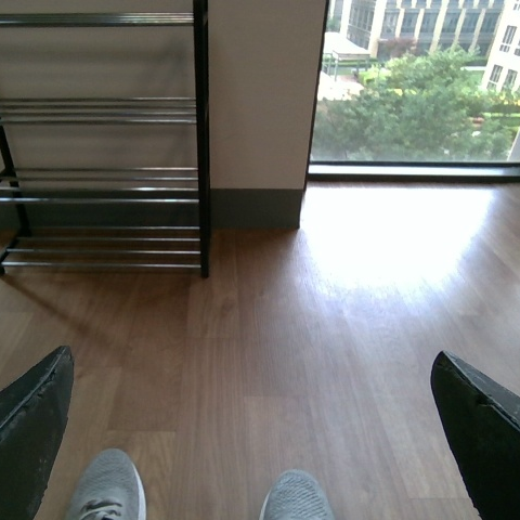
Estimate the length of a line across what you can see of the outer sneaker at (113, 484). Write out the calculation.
Physical span ≈ 7.7 cm
Edges: (78, 484), (141, 484)
Apparent span = 141 − 78 = 63 px
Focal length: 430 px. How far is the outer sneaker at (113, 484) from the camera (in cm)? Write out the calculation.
Distance = focal length × physical span ÷ apparent span = 430 × 7.7 ÷ 63 = 52.6 cm
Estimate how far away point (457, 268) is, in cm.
103.4
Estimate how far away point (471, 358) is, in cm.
78.5
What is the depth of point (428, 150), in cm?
157.0
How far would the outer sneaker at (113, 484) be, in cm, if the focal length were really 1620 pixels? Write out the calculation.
Distance = focal length × physical span ÷ apparent span = 1620 × 7.7 ÷ 63 = 198.0 cm
